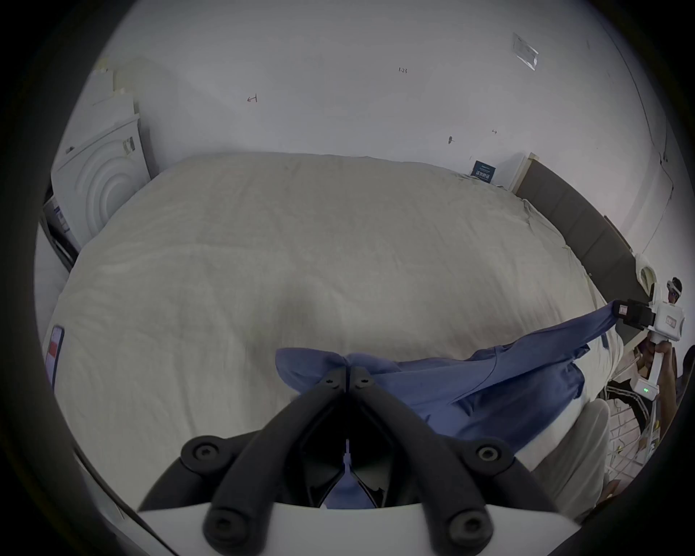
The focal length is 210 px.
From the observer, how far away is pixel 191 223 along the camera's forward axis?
380 millimetres

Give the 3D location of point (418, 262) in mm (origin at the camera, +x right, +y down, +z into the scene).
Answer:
(144, -32, 401)

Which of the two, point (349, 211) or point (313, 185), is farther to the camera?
point (313, 185)

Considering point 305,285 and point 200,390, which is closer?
point 200,390

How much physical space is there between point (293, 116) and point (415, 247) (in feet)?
2.67

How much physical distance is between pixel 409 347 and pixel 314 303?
15.9 cm

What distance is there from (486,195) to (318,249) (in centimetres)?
89.4

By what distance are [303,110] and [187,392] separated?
1027 mm

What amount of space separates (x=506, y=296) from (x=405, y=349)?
0.31 metres

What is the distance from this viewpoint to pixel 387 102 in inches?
27.29

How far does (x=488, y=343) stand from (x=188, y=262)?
1.891 feet

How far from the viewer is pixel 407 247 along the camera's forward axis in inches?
16.77

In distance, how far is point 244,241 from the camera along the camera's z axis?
0.37 metres

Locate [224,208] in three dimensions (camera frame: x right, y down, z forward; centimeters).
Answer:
(-30.5, -17.5, 43.1)

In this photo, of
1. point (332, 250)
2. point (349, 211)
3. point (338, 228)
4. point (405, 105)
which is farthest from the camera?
point (405, 105)

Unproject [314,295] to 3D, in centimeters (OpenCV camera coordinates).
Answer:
(-5.3, 2.6, 31.8)

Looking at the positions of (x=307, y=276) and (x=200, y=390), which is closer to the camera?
(x=200, y=390)

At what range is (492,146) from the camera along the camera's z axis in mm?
837

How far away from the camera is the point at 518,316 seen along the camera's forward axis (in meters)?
0.35

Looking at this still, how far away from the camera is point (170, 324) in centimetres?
23.8

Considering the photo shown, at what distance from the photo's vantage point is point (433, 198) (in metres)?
0.63

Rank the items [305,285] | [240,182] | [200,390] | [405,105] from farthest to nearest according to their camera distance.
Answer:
[405,105] > [240,182] > [305,285] > [200,390]

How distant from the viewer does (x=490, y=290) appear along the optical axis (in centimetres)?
38.7
